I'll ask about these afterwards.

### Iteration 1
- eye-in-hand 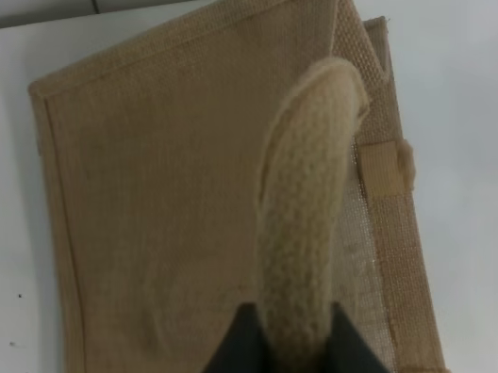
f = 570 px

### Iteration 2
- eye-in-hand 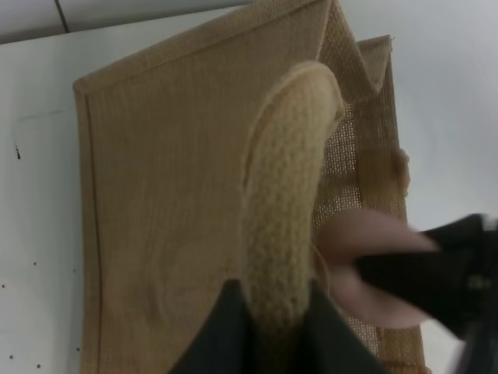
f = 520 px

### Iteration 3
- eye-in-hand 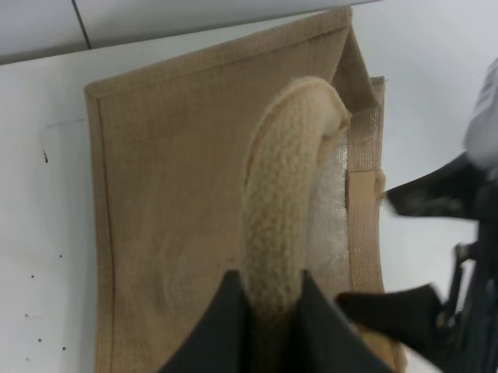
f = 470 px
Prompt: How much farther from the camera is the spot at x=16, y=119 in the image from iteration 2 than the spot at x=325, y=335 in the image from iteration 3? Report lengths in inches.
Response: 13.7

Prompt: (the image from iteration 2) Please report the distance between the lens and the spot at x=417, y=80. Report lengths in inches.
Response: 16.4

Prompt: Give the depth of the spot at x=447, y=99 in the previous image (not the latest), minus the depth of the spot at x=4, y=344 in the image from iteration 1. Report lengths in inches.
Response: 2.4

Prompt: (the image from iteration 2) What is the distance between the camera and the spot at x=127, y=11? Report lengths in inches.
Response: 18.3

